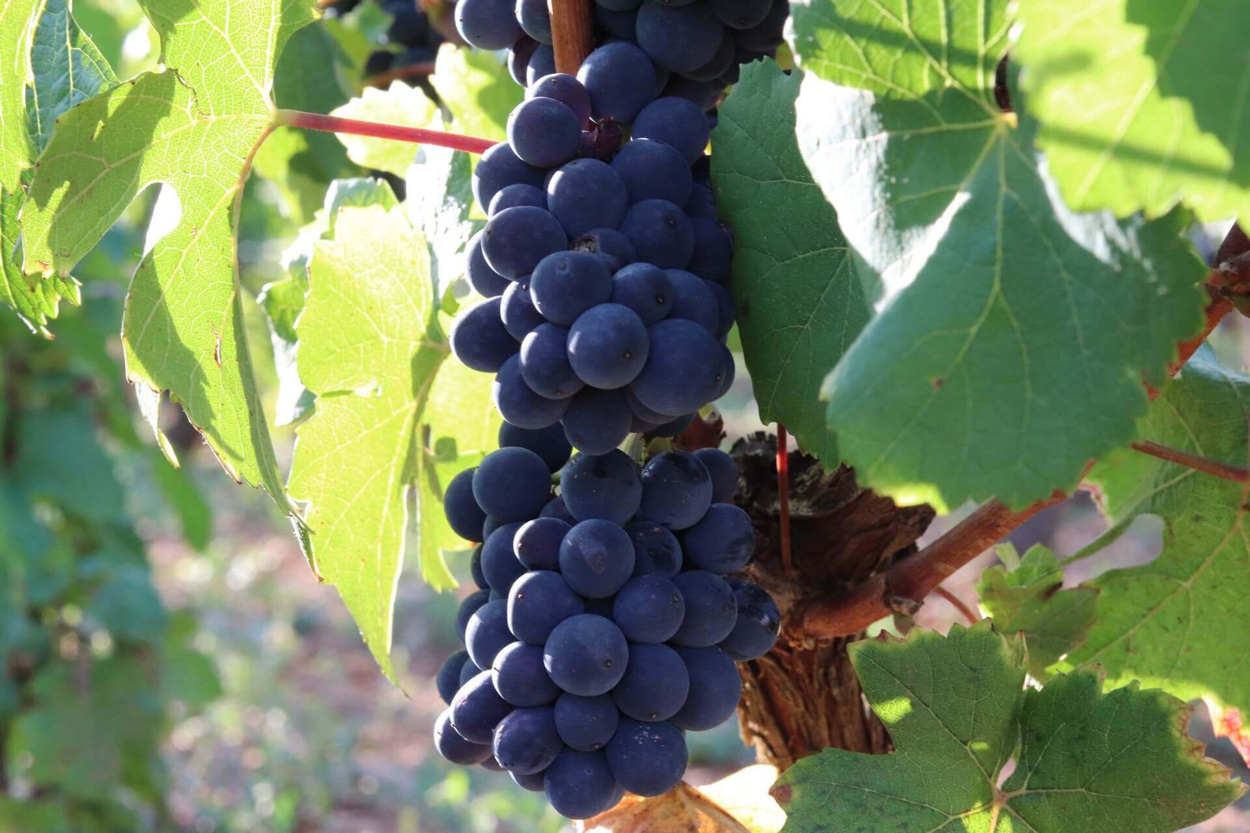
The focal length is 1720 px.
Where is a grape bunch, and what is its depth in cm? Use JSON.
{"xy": [601, 262], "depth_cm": 33.2}
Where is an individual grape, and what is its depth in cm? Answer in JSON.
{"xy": [679, 369], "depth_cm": 32.6}
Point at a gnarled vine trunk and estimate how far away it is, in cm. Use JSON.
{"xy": [821, 569], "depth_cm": 40.9}
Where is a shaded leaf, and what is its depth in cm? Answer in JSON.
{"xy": [782, 259], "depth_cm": 34.9}
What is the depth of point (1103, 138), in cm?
27.5
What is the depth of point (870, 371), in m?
0.292
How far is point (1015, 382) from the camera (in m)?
0.294
